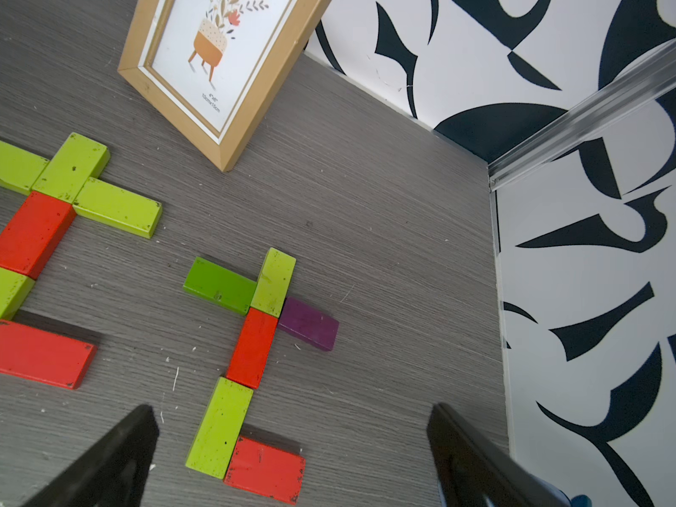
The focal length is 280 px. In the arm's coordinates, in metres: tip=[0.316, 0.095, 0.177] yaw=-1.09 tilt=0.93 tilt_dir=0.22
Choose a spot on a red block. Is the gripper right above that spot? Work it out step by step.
Red block: pixel (21, 351)
Going straight down, the gripper lands at: (237, 402)
Gap right in the picture ≈ -0.149 m
Gap up in the picture ≈ 0.029 m
Picture right, in the arm's axes = (cos(yaw), sin(yaw)) = (cos(-1.09), sin(-1.09)) = (0.462, -0.887)
Picture up, in the arm's axes = (-sin(yaw), cos(yaw)) = (0.887, 0.462)
Move = gap right × picture right + gap up × picture up = -0.149 × (0.462, -0.887) + 0.029 × (0.887, 0.462) = (-0.043, 0.146) m
New position = tip + move = (0.316, 0.095) + (-0.043, 0.146) = (0.273, 0.241) m
Length of the move = √((-0.043)² + 0.146²) = 0.152 m
Lined up (within 0.02 m)? 0.152 ≥ 0.02, so no
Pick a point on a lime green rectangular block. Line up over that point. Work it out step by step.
Lime green rectangular block: pixel (215, 439)
Going straight down, the gripper lands at: (237, 402)
Gap right in the picture ≈ -0.015 m
Gap up in the picture ≈ -0.023 m
Picture right, in the arm's axes = (cos(yaw), sin(yaw)) = (cos(-1.09), sin(-1.09)) = (0.462, -0.887)
Picture up, in the arm's axes = (-sin(yaw), cos(yaw)) = (0.887, 0.462)
Move = gap right × picture right + gap up × picture up = -0.015 × (0.462, -0.887) + (-0.023) × (0.887, 0.462) = (-0.027, 0.003) m
New position = tip + move = (0.316, 0.095) + (-0.027, 0.003) = (0.289, 0.098) m
Length of the move = √((-0.027)² + 0.003²) = 0.027 m
Lined up already (within 0.02 m)? 0.027 ≥ 0.02, so no
